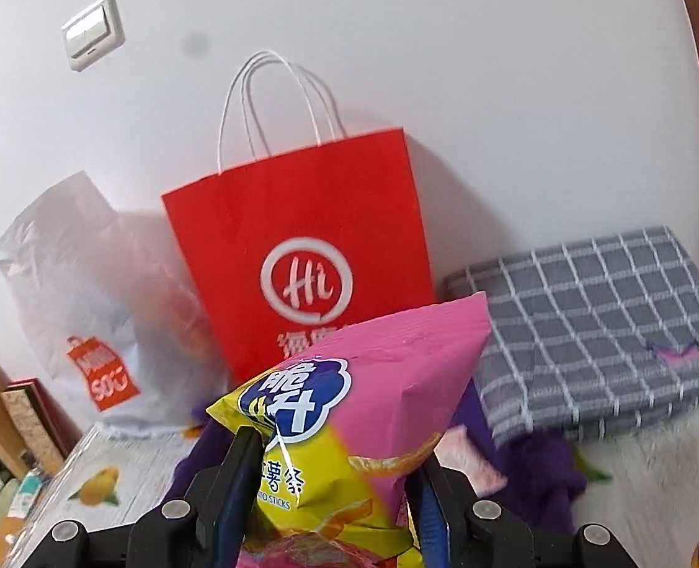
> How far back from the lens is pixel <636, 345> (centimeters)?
The depth is 30.6cm.
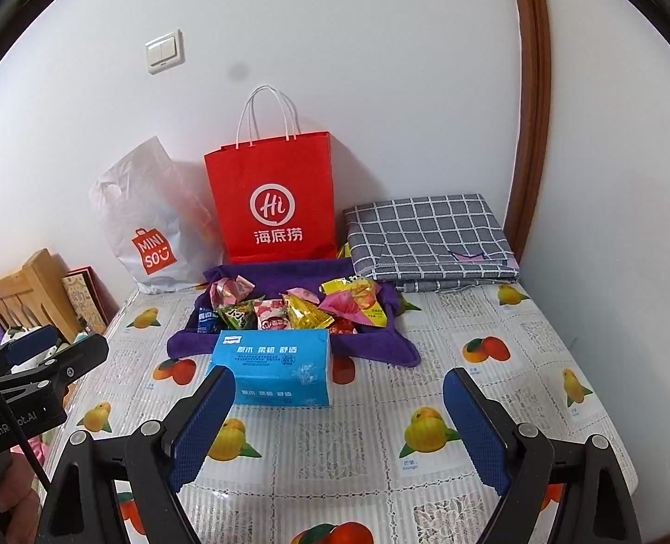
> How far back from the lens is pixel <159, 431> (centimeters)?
The depth is 6.2cm.
